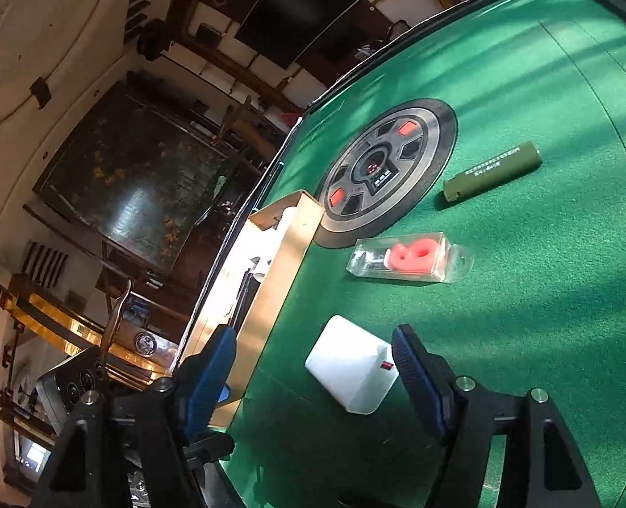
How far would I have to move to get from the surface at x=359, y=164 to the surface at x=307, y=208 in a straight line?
90 millimeters or so.
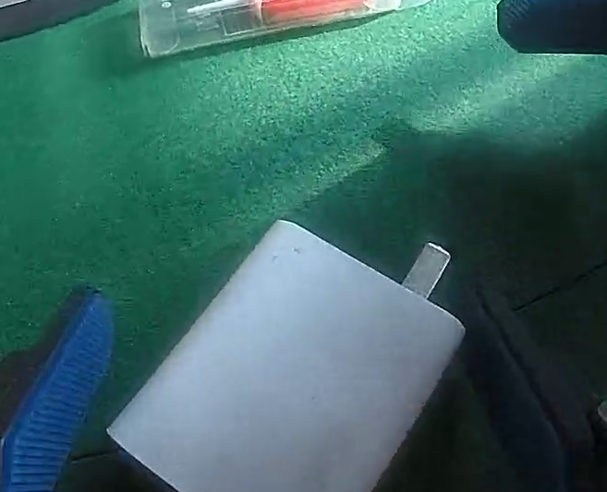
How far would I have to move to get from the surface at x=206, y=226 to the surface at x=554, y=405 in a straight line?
96 millimeters or so.
